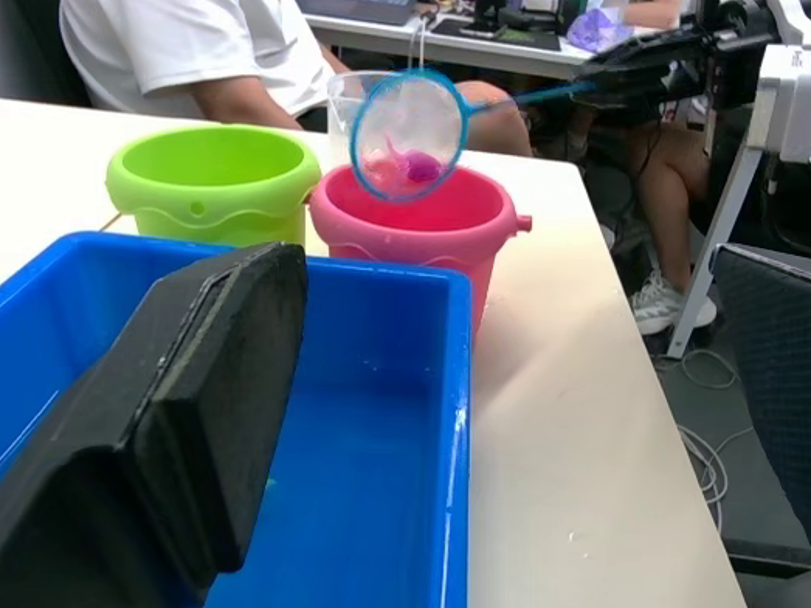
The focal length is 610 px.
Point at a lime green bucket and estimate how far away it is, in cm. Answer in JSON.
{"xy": [191, 163], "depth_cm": 37.5}
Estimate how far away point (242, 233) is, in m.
0.315
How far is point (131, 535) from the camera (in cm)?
5.9
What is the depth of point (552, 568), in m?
0.249
